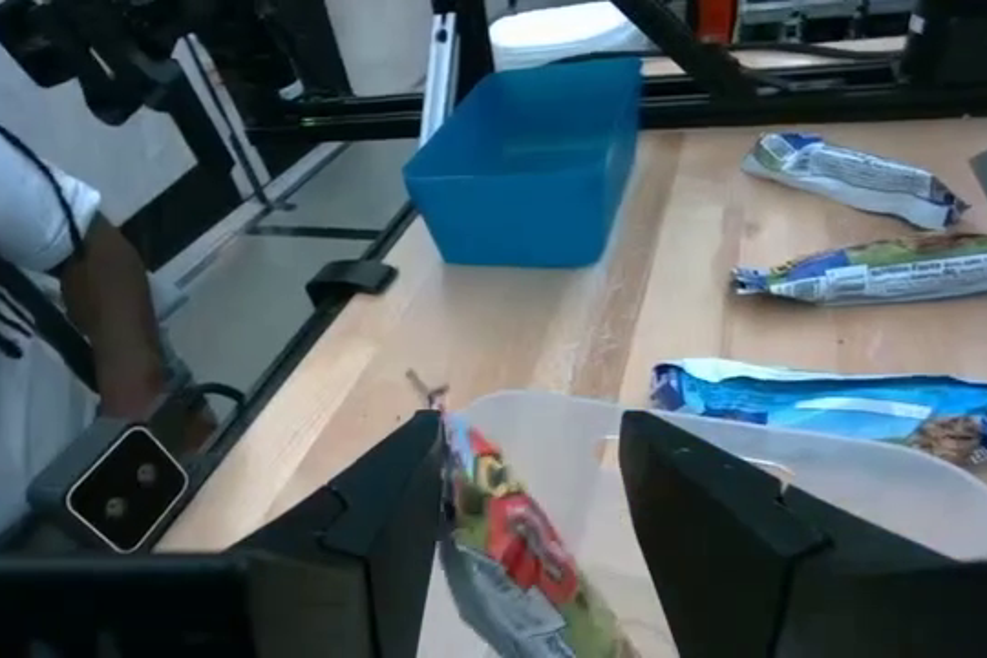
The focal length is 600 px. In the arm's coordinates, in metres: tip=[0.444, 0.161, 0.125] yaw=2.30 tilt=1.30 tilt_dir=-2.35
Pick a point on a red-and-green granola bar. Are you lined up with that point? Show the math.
Red-and-green granola bar: pixel (501, 520)
Spot straight below the gripper: below the picture
Offset right in the picture ≈ -0.006 m
Offset up in the picture ≈ -0.019 m (as if seen from straight overhead; perspective puts the point's pixel above the landing spot)
Picture right, in the arm's axes = (cos(yaw), sin(yaw)) = (cos(2.30), sin(2.30)) = (-0.666, 0.746)
Picture up, in the arm's axes = (-sin(yaw), cos(yaw)) = (-0.746, -0.666)
Move = offset right × picture right + offset up × picture up = -0.006 × (-0.666, 0.746) + (-0.019) × (-0.746, -0.666) = (0.018, 0.008) m
New position = tip + move = (0.444, 0.161) + (0.018, 0.008) = (0.462, 0.169) m
Distance to move = √(0.018² + 0.008²) = 0.01970 m
Lined up (within 0.02 m)? 0.01970 < 0.02, so yes
